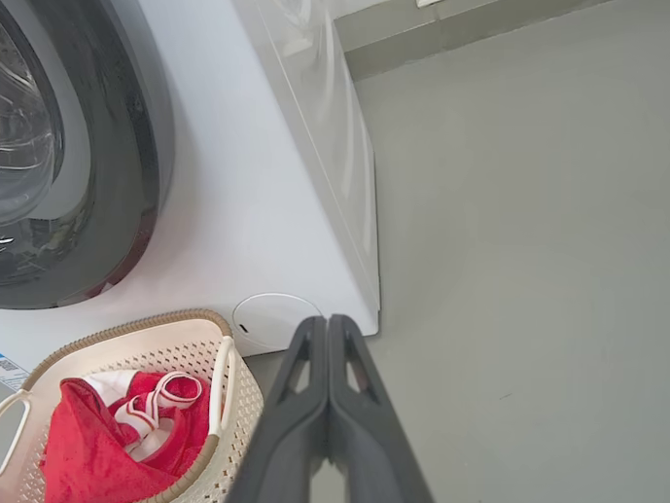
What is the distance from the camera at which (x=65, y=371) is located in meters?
0.54

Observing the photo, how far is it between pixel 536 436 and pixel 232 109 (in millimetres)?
369

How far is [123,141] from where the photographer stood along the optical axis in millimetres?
328

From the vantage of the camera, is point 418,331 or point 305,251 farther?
point 418,331

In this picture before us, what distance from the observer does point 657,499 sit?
355mm

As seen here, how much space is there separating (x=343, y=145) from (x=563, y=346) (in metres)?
0.31

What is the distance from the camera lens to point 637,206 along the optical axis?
21.90 inches

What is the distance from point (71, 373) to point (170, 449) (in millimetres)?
182

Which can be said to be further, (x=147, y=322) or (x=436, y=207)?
(x=436, y=207)

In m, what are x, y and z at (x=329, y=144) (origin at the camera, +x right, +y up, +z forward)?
(-0.006, 0.106, 0.470)

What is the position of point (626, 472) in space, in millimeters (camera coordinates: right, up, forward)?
(226, -171, 375)

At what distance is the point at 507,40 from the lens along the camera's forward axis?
3.100 feet

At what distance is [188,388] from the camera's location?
0.54 meters

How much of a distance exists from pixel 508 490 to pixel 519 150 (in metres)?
0.48

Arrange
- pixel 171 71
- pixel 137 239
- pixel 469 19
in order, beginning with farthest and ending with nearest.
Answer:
1. pixel 469 19
2. pixel 137 239
3. pixel 171 71

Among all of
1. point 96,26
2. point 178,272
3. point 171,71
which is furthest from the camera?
point 178,272

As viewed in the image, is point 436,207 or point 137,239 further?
point 436,207

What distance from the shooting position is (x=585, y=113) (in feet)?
2.33

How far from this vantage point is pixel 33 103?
37.4 centimetres

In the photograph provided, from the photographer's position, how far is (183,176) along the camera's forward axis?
391mm

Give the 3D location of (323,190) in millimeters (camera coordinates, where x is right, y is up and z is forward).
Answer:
(-10, 53, 412)

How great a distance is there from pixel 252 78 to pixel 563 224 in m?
0.42

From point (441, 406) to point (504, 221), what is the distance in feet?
0.86
